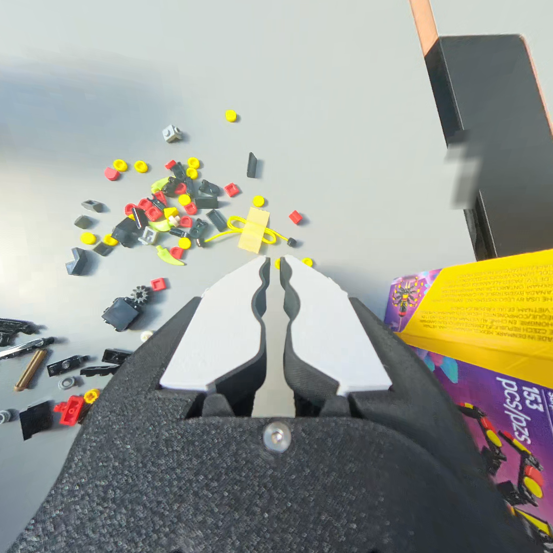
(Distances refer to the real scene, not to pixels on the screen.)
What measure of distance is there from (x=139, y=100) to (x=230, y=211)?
0.357 ft

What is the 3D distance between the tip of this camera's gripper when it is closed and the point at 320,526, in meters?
0.12

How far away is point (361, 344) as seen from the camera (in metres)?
0.07

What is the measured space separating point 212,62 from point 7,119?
0.15m

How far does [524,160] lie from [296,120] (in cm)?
21.1

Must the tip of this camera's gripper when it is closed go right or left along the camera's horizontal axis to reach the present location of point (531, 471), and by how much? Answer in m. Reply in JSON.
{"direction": "right", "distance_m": 0.101}

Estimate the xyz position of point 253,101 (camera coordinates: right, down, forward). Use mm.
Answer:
(-19, -140, 186)

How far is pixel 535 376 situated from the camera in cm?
8.6

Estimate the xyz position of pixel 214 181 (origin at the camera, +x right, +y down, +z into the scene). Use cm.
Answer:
(-4.7, -7.2, 17.5)

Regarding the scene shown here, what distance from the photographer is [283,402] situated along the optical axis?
16.3 centimetres

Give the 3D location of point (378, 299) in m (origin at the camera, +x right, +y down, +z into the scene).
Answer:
(0.079, 0.018, 0.179)

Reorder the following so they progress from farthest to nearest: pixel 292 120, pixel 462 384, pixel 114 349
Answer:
pixel 292 120 → pixel 114 349 → pixel 462 384

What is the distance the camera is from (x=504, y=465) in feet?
0.33

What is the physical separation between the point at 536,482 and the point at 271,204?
193 millimetres

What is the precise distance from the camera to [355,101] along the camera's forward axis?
0.20 meters

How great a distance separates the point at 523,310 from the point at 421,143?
0.17m

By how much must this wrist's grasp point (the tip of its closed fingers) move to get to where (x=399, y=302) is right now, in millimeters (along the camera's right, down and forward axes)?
(88, 28, 21)

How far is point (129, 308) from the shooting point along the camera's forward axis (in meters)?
0.15

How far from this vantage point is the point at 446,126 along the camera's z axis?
20.9 cm

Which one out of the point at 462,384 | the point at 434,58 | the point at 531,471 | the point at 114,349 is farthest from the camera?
the point at 434,58

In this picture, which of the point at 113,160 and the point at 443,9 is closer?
the point at 113,160

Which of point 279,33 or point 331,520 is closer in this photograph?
point 331,520

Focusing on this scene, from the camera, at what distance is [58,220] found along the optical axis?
0.16 metres

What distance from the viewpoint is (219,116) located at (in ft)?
0.59

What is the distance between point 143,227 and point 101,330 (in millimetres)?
75

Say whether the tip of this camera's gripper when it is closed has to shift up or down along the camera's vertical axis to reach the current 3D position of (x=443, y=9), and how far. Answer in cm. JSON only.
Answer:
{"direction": "up", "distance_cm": 24.2}

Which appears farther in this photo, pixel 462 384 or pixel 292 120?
pixel 292 120
